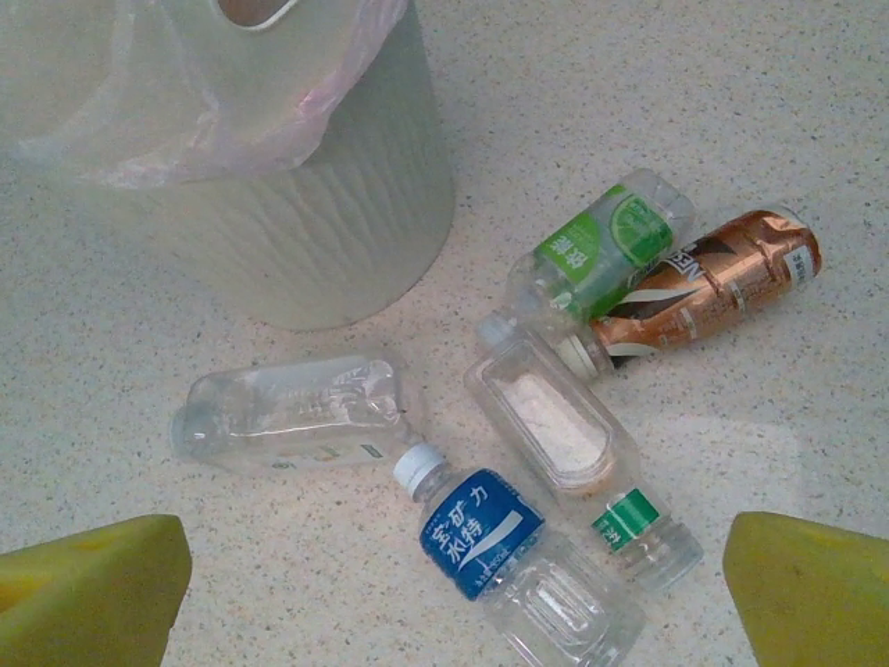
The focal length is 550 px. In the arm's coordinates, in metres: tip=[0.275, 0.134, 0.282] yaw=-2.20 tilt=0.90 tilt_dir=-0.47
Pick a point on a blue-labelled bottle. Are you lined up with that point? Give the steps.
Blue-labelled bottle: pixel (560, 612)
Spot straight below the gripper: (536, 571)
Offset right in the picture ≈ 0.011 m
Offset up in the picture ≈ -0.020 m
Picture right, in the arm's axes = (cos(yaw), sin(yaw)) = (cos(-2.20), sin(-2.20)) = (-0.589, -0.808)
Picture up, in the arm's axes = (-sin(yaw), cos(yaw)) = (0.808, -0.589)
Move = offset right × picture right + offset up × picture up = 0.011 × (-0.589, -0.808) + (-0.020) × (0.808, -0.589) = (-0.023, 0.003) m
Target = tip + move = (0.275, 0.134) + (-0.023, 0.003) = (0.252, 0.137) m
Length of the move = √((-0.023)² + 0.003²) = 0.023 m
Lined up (within 0.02 m)? 0.023 ≥ 0.02, so no
